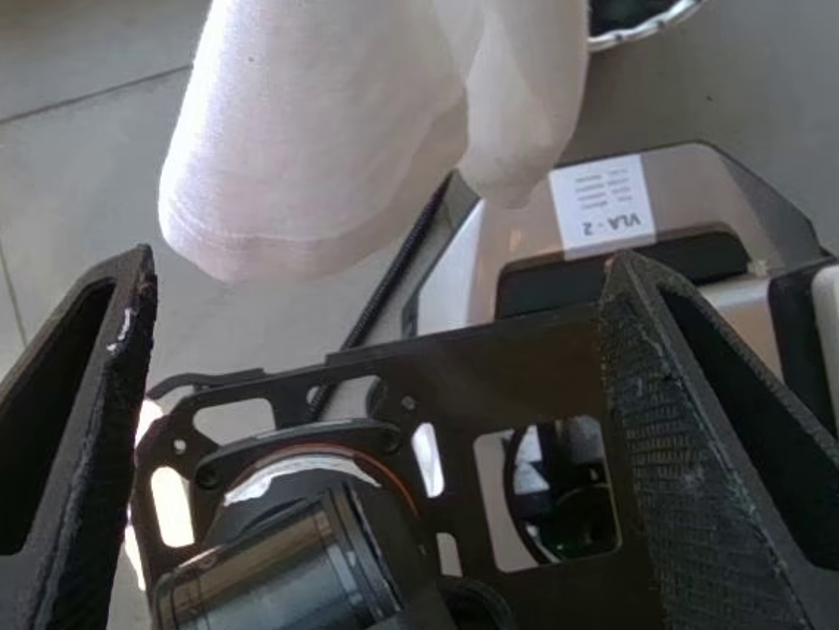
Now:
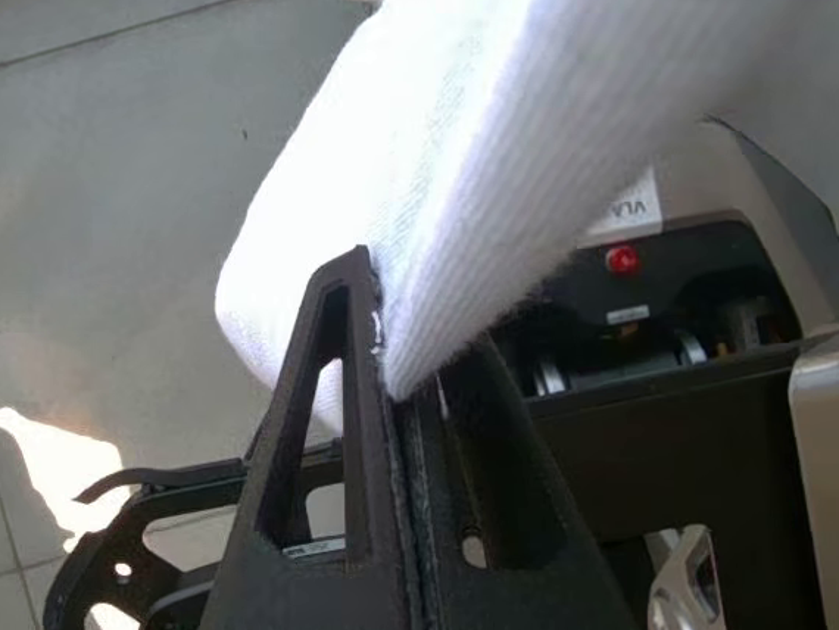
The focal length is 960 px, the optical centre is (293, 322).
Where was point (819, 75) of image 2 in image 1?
[812, 103]
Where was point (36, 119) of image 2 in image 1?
[100, 150]
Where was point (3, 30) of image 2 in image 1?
[72, 72]
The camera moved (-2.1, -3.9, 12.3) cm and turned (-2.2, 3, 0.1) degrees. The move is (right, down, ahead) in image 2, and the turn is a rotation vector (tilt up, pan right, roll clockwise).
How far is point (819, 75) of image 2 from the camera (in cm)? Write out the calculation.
Same point in image 1: (812, 103)
Lens distortion: small
Without the rotation = (812, 103) rotated by (2.2, -3, -0.1) degrees = (753, 69)
Parallax in x = 753 - 819 = -66 px
Pixels from centre = 753 - 293 = 460 px
Depth = (focal length * move right - pixels from centre * move ahead) / parallax = (960 * (-2.1) - 460 * 12.3) / (-66) = (-2016 - 5658) / (-66) = -7674 / (-66) = 116.3 cm
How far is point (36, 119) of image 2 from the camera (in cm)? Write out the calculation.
Same point in image 1: (100, 150)
Lens distortion: small
Without the rotation = (100, 150) rotated by (2.2, -3, -0.1) degrees = (45, 110)
Parallax in x = 45 - 36 = 9 px, too small to triangulate
Depth by eye: about 113.4 cm
